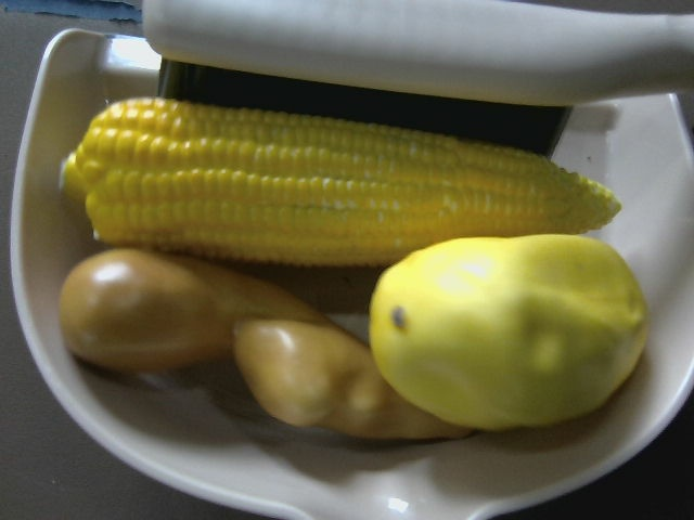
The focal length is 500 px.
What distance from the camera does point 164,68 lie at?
155mm

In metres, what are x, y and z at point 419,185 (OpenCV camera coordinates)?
(0.022, -0.023, 0.153)

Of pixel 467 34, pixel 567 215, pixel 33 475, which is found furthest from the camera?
pixel 33 475

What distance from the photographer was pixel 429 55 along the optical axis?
14.6 cm

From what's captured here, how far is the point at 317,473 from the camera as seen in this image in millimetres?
161

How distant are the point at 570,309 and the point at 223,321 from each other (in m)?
0.103

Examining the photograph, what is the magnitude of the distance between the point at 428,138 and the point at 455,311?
5.7cm

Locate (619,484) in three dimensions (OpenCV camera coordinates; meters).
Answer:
(0.110, 0.090, 0.204)

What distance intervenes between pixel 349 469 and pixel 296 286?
70 mm

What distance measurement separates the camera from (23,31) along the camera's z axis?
0.215 m

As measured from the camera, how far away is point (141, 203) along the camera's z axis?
149 mm

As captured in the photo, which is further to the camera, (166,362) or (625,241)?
(625,241)

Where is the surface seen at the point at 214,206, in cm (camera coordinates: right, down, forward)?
(-4.0, -1.7, 15.0)

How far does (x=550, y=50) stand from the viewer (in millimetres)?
147

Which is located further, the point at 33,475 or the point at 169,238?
the point at 33,475

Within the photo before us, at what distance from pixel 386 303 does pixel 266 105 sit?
0.239 ft

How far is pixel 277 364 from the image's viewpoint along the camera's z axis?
6.02 inches

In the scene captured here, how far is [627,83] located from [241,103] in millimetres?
118

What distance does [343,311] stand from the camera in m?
0.199

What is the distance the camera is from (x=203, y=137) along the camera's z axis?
0.489 ft

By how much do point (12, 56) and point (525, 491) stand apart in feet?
0.843

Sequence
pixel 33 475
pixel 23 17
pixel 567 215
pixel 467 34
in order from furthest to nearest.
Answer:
pixel 23 17 → pixel 33 475 → pixel 567 215 → pixel 467 34

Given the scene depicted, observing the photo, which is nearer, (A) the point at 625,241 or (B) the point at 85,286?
(B) the point at 85,286
